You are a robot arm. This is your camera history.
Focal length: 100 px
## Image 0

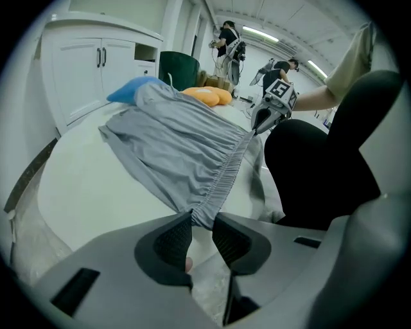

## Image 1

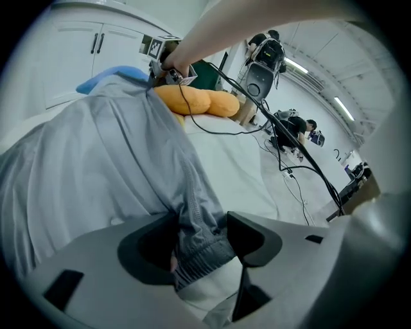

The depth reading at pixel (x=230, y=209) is 11.6 cm.
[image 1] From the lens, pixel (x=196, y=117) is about 22.3 cm away.
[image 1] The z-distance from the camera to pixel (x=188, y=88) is 21.0 cm.
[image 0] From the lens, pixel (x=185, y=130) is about 25.0 cm away.
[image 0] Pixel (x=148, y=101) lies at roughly 33.6 cm from the camera.
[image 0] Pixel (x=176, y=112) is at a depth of 28.9 cm.
